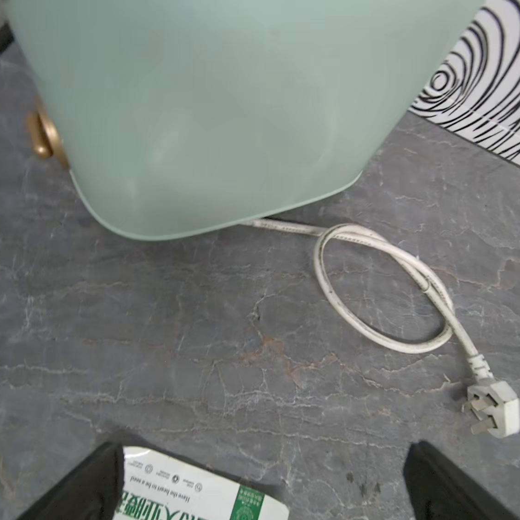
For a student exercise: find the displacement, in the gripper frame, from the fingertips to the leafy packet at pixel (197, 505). left: 0.037 m, down: 0.099 m, forward: 0.040 m
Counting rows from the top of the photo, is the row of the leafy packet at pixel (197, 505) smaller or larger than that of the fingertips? larger
